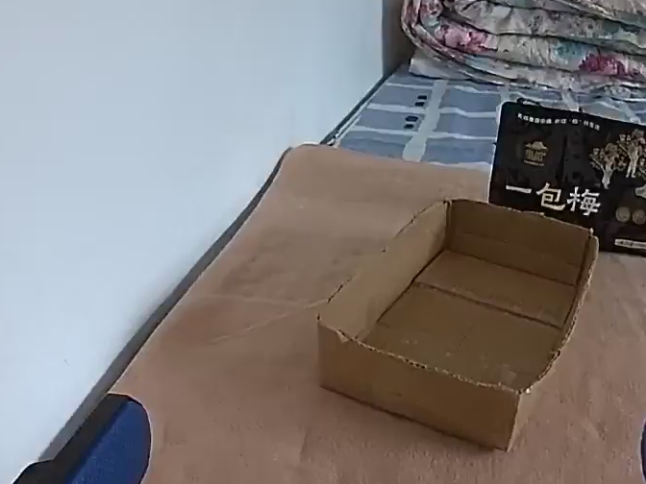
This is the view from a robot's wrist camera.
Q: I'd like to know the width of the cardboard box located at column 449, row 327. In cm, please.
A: The real-world width of the cardboard box located at column 449, row 327 is close to 19.1 cm.
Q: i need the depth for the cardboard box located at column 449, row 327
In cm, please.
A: Measured from the camera, the cardboard box located at column 449, row 327 is 52.1 cm away.
